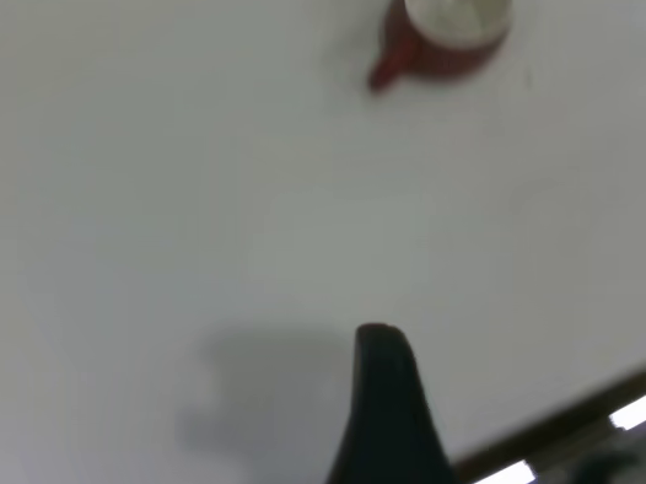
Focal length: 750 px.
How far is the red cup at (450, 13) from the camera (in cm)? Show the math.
Actual size ≈ 9.7 cm
Opposite edges: (382, 27), (510, 1)
Size in the image = sqrt((510 - 382)^2 + (27 - 1)^2) = 131 px
Depth = focal length * actual size / size in the image = 750 * 9.7 / 131 = 55.5 cm
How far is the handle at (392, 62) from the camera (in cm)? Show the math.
Actual size ≈ 4.8 cm
Opposite edges: (369, 86), (418, 38)
Size in the image = sqrt((418 - 369)^2 + (86 - 38)^2) = 69 px
Depth = focal length * actual size / size in the image = 750 * 4.8 / 69 = 52.2 cm
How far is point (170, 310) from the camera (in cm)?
58.0
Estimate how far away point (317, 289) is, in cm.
57.6
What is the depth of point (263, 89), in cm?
60.9
